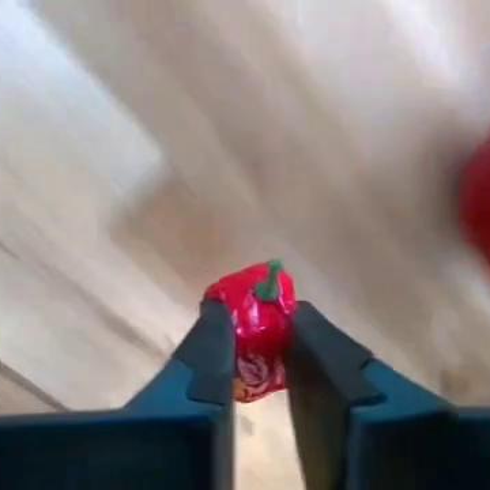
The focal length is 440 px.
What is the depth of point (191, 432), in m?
0.035
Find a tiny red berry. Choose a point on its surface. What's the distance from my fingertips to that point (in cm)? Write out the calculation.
Where the fingertips would meet: at (269, 322), depth ≈ 10.9 cm
Tiny red berry: at (252, 306), depth ≈ 9.7 cm
Forward = object depth - fingertip depth = 9.7 - 10.9 = -1.2 cm
Right of the fingertips ≈ -0.5 cm
Down from the fingertips ≈ -0.5 cm
Straight-line distance = √(forward² + right² + down²) = √((-1.2)² + (-0.5)² + (-0.5)²) = 1.4 cm
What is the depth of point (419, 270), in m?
0.177
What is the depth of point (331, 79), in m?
0.149
